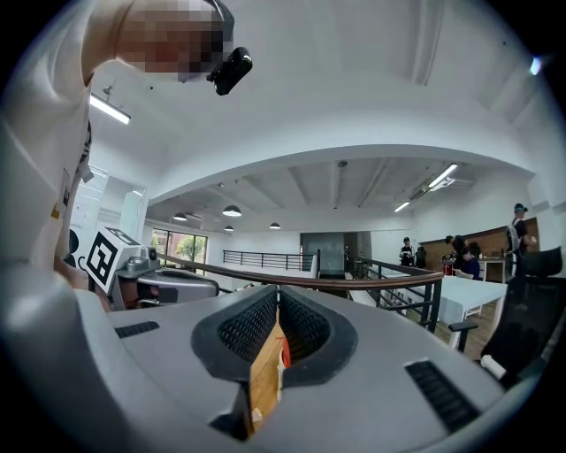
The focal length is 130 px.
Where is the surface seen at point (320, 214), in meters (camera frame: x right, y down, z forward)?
(2.139, -0.384, 6.844)

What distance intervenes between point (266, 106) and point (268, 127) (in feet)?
1.810

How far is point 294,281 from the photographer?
1071 millimetres

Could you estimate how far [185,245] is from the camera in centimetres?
661.5

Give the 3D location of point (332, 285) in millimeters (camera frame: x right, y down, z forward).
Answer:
(410, 500, 953)

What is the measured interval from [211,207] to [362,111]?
23.997 ft

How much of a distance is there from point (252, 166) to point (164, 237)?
6.939 m

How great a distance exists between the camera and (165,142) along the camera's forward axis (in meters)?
2.397

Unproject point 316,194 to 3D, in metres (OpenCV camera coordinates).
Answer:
(1.604, -1.225, 5.733)

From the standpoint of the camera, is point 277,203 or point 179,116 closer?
point 179,116

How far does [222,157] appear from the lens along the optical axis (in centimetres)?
166.6

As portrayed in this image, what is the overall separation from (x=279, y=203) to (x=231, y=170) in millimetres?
5157

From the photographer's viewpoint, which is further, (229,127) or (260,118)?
(229,127)

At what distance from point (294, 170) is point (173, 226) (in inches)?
231.71

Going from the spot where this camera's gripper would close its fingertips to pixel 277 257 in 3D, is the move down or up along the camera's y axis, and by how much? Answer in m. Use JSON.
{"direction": "down", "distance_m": 1.898}

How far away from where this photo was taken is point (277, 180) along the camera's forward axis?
4.739 m

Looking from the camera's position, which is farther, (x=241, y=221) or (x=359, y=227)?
(x=241, y=221)

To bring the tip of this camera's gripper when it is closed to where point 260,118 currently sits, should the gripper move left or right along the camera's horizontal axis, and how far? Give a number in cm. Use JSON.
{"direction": "left", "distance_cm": 27.0}

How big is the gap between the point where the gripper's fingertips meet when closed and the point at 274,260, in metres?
7.455

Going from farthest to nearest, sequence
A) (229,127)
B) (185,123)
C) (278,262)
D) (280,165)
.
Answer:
(278,262), (185,123), (229,127), (280,165)

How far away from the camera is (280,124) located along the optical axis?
4.762 feet

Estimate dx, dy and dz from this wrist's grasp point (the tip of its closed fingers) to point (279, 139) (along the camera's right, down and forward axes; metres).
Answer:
(-0.003, -0.996, 1.280)

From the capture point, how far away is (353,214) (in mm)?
6327

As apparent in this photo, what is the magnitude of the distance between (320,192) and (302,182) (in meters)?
1.166

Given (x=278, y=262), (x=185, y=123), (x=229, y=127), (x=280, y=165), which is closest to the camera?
(x=280, y=165)

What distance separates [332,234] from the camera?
7093mm

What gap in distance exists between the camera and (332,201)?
6087mm
